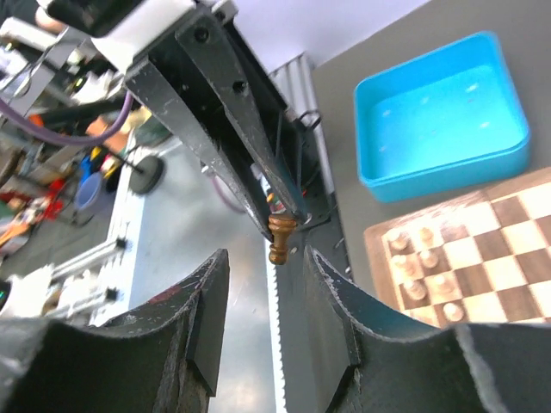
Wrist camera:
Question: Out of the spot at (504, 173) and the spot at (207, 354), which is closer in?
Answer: spot at (207, 354)

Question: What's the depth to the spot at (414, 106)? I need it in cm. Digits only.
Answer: 50.3

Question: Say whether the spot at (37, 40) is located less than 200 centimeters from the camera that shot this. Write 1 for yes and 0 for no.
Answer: 1

